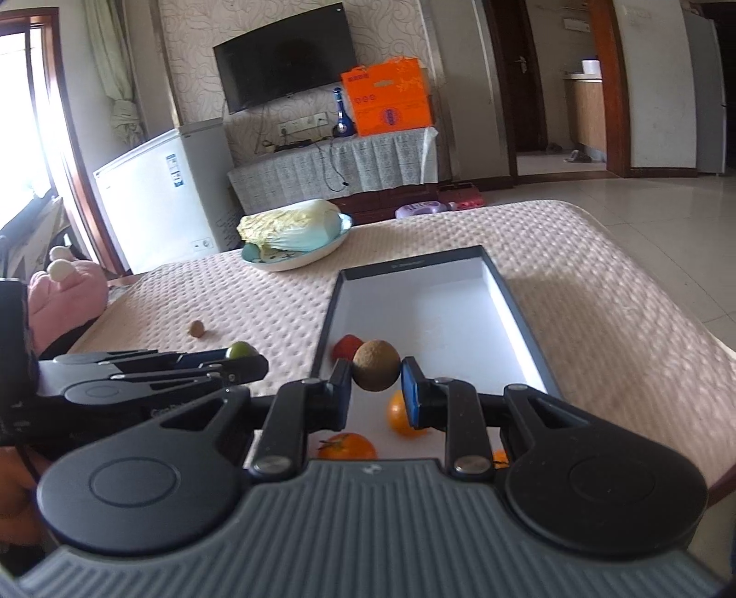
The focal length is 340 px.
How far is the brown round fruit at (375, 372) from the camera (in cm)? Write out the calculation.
Actual size: about 2.2 cm
Edges: (374, 391), (378, 340)
Size in pixels = sqrt((378 - 374)^2 + (391 - 340)^2) = 51 px
Depth = focal length * actual size / size in pixels = 340 * 2.2 / 51 = 14.7 cm
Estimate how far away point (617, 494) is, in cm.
3.9
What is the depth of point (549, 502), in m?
0.04
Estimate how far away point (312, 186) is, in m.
1.86
